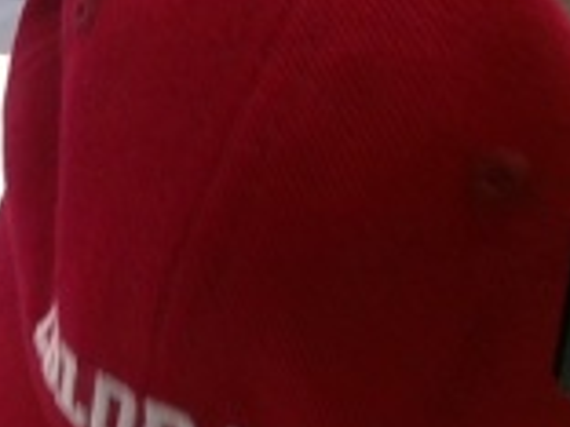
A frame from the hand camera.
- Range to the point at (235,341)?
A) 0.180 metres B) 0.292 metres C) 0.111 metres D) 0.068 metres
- C
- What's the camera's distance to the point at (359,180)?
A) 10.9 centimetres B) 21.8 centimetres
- A
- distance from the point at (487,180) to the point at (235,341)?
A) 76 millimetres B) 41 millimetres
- B
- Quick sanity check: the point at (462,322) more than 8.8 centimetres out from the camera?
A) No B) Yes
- B
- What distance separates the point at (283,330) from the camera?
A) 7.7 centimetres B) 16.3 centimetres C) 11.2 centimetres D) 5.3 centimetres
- C
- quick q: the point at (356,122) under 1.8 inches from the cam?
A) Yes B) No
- B
